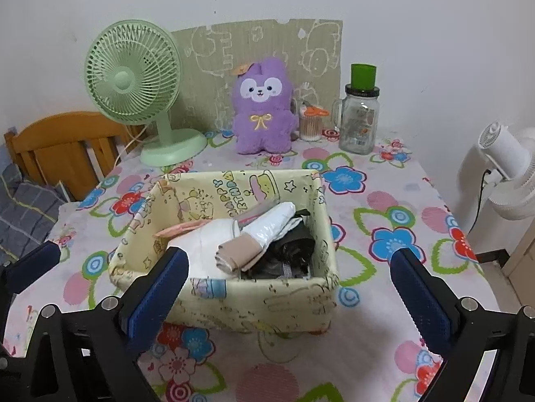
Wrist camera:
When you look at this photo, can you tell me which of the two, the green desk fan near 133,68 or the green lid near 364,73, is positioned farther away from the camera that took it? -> the green lid
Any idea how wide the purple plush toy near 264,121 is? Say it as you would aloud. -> one hundred twenty-two millimetres
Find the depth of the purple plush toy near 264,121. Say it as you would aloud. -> five hundred two millimetres
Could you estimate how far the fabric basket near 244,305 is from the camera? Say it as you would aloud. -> one hundred seventy-five millimetres
